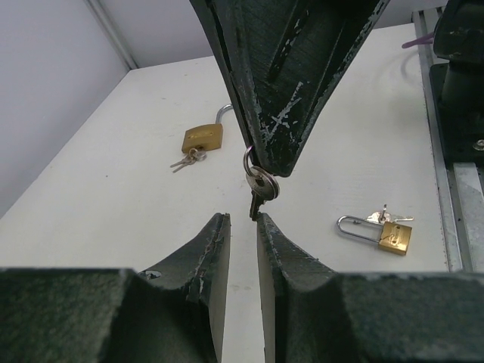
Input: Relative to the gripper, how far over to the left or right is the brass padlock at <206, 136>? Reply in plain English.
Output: Centering the tool tip on the brass padlock at <206, 136> calls for a sideways translation of 6.4 cm to the left.
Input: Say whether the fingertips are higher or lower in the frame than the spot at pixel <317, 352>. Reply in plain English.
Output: The fingertips are higher in the frame.
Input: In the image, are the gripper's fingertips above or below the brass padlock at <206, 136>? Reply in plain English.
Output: In the image, the gripper's fingertips are below the brass padlock at <206, 136>.
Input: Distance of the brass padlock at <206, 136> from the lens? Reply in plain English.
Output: The distance between the lens and the brass padlock at <206, 136> is 49.0 cm.
